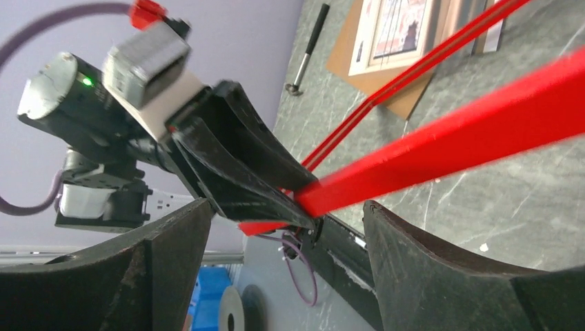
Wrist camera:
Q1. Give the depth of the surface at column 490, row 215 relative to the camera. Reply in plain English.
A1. The z-distance from the camera to the surface at column 490, row 215 is 36.3 cm.

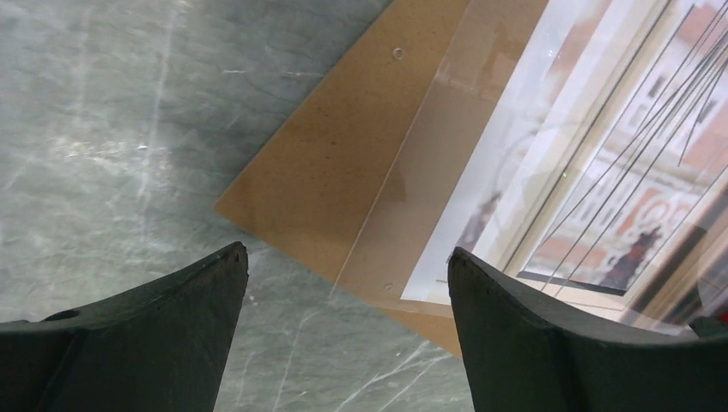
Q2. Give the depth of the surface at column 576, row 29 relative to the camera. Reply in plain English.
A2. The z-distance from the camera to the surface at column 576, row 29 is 15.2 cm.

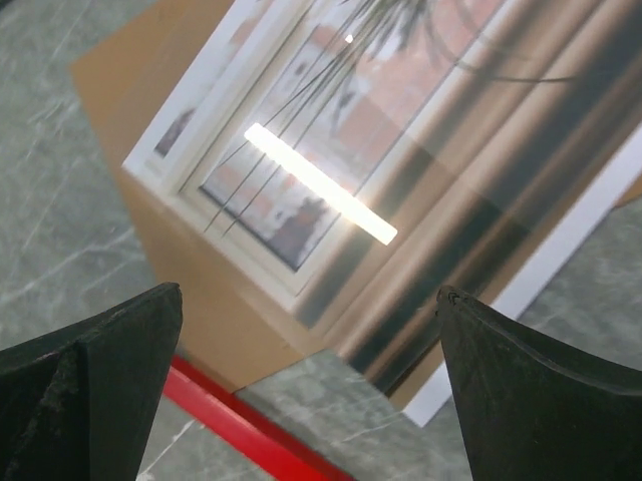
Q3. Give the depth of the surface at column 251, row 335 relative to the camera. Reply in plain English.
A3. The z-distance from the camera to the surface at column 251, row 335 is 31.5 cm.

